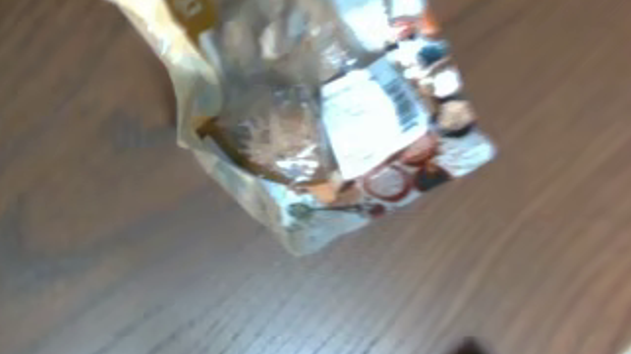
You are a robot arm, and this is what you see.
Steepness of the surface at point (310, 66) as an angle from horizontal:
11°
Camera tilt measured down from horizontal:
74°
